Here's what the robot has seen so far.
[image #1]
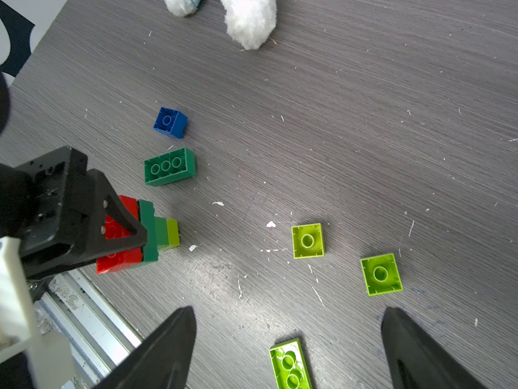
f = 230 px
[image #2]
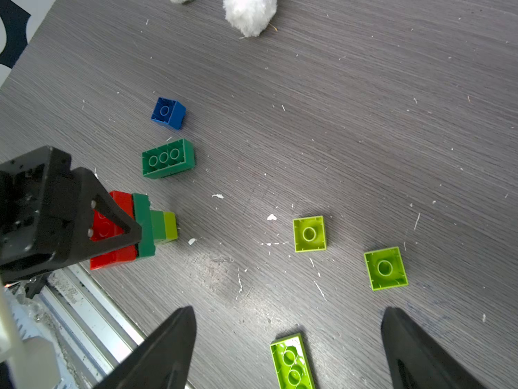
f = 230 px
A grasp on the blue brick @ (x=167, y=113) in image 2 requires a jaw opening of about 41 millimetres.
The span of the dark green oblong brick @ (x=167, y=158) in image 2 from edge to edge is 38 millimetres.
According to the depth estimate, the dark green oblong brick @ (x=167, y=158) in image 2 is 296 millimetres from the camera.
